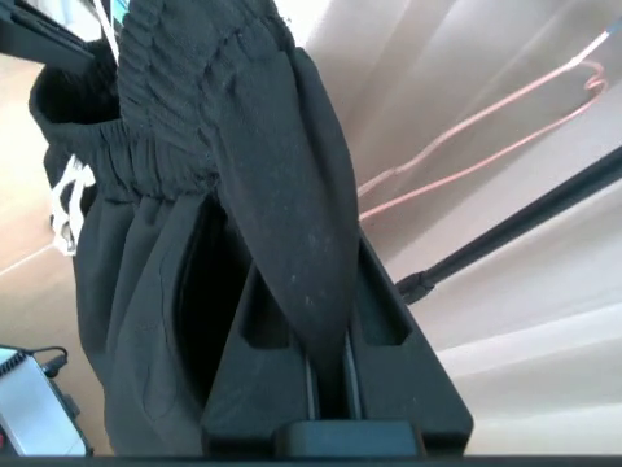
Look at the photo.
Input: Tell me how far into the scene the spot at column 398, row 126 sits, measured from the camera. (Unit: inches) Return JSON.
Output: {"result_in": 28.8}
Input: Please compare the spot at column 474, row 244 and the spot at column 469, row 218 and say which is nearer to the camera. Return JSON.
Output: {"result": "spot at column 474, row 244"}
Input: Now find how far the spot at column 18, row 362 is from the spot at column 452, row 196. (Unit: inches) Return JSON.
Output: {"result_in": 35.2}
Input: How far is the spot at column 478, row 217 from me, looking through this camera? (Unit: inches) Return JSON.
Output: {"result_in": 27.5}
